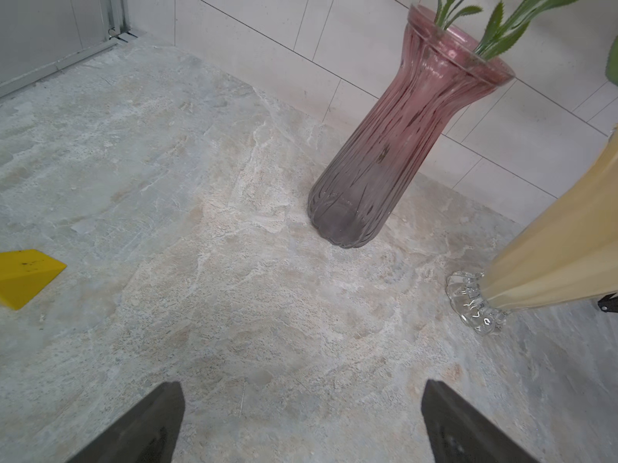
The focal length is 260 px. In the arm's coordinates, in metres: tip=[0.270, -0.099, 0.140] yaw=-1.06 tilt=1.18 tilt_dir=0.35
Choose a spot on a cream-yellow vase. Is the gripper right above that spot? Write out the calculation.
Cream-yellow vase: at (593, 240)
Spot straight below the gripper: (235, 427)
Gap right in the image ≈ 0.265 m
Gap up in the image ≈ 0.125 m
Image right, in the arm's axes = (cos(yaw), sin(yaw)) = (cos(-1.06), sin(-1.06)) = (0.489, -0.872)
Image up, in the arm's axes = (-sin(yaw), cos(yaw)) = (0.872, 0.489)
Move = gap right · image right + gap up · image up = 0.265 · (0.489, -0.872) + 0.125 · (0.872, 0.489) = (0.239, -0.170) m
New position = tip + move = (0.270, -0.099) + (0.239, -0.170) = (0.509, -0.269) m
Distance to move = √(0.239² + (-0.170)²) = 0.293 m
Lined up (within 0.02 m)? 0.293 ≥ 0.02, so no
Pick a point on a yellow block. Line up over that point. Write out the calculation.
Yellow block: at (4, 276)
Spot straight below the gripper: (235, 427)
Gap right in the image ≈ -0.166 m
Gap up in the image ≈ 0.069 m
Image right, in the arm's axes = (cos(yaw), sin(yaw)) = (cos(-1.06), sin(-1.06)) = (0.489, -0.872)
Image up, in the arm's axes = (-sin(yaw), cos(yaw)) = (0.872, 0.489)
Move = gap right · image right + gap up · image up = -0.166 · (0.489, -0.872) + 0.069 · (0.872, 0.489) = (-0.021, 0.178) m
New position = tip + move = (0.270, -0.099) + (-0.021, 0.178) = (0.249, 0.079) m
Distance to move = √((-0.021)² + 0.178²) = 0.179 m
Lined up already (within 0.02 m)? 0.179 ≥ 0.02, so no
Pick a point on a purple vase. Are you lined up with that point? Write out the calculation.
Purple vase: at (393, 152)
Spot straight below the gripper: (235, 427)
Gap right in the image ≈ 0.098 m
Gap up in the image ≈ 0.205 m
Image right, in the arm's axes = (cos(yaw), sin(yaw)) = (cos(-1.06), sin(-1.06)) = (0.489, -0.872)
Image up, in the arm's axes = (-sin(yaw), cos(yaw)) = (0.872, 0.489)
Move = gap right · image right + gap up · image up = 0.098 · (0.489, -0.872) + 0.205 · (0.872, 0.489) = (0.227, 0.015) m
New position = tip + move = (0.270, -0.099) + (0.227, 0.015) = (0.497, -0.084) m
Distance to move = √(0.227² + 0.015²) = 0.227 m
Lined up (within 0.02 m)? 0.227 ≥ 0.02, so no
